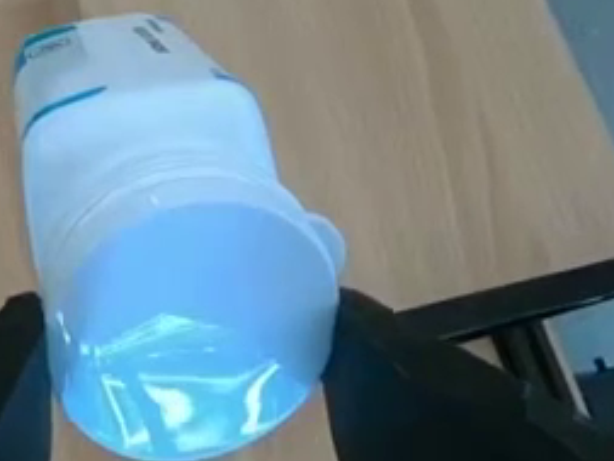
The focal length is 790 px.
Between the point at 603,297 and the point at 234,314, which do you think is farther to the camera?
the point at 603,297

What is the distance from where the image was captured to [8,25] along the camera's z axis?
1.440ft

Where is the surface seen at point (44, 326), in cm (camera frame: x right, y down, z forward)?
(-3.1, 1.1, 8.9)

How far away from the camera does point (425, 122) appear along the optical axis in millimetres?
314

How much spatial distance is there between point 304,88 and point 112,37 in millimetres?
185

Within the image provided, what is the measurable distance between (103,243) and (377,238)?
21.8cm

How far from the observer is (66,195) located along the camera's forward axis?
3.63 inches

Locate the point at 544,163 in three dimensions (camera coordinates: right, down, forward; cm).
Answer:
(8.5, -2.5, 31.9)

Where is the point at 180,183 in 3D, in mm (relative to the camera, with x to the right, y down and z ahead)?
(-14, -5, 85)

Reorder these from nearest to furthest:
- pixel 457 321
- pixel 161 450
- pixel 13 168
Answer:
pixel 161 450 → pixel 457 321 → pixel 13 168

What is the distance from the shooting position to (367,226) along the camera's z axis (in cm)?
29.4

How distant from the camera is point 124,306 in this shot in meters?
0.083

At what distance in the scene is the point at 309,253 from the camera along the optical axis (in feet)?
0.288

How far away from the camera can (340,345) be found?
9.9 centimetres

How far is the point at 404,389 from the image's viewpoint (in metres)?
0.084

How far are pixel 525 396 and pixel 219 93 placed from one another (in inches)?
2.11

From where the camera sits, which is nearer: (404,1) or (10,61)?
(404,1)

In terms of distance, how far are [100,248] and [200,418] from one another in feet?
0.080

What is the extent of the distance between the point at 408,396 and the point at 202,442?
2.5 centimetres

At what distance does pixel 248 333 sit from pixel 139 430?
0.017 metres

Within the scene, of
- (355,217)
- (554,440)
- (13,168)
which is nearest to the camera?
(554,440)

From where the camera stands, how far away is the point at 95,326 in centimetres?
8.2

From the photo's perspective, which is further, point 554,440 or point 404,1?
point 404,1
